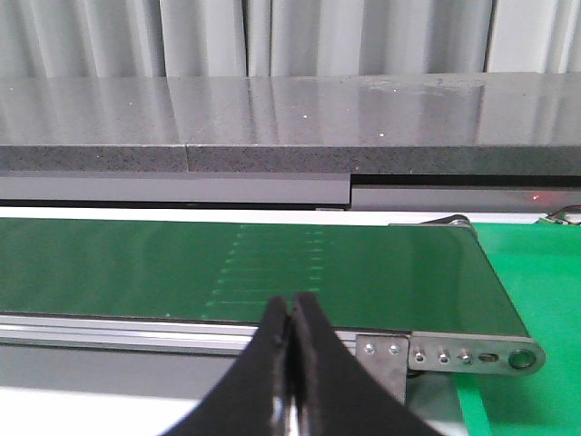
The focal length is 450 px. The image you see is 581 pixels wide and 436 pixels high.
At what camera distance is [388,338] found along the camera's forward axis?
294 millimetres

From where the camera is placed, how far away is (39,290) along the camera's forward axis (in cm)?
34.7

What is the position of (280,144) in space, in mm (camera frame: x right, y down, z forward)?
(-10, -84, 599)

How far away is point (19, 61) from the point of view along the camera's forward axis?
129.2cm

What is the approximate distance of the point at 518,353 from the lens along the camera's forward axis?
0.928ft

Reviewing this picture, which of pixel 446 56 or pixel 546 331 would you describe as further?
pixel 446 56

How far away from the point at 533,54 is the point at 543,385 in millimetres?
1025

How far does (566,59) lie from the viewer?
3.635 feet

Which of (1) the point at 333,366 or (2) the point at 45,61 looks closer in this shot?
(1) the point at 333,366

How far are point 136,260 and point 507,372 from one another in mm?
294

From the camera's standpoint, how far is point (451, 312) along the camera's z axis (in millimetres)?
308

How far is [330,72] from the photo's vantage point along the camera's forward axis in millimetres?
1230

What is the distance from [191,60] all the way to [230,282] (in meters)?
1.043

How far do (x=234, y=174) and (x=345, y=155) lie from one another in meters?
0.158

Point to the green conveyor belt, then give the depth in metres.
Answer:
(137, 267), 0.375 metres

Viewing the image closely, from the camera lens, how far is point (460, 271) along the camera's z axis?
1.166 feet

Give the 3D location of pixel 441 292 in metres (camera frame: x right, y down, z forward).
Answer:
(0.113, 0.062, 0.331)

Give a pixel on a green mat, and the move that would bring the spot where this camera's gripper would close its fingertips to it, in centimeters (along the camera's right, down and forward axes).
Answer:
(536, 273), offset (25.4, 3.7, 35.1)

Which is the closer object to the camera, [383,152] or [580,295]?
[580,295]
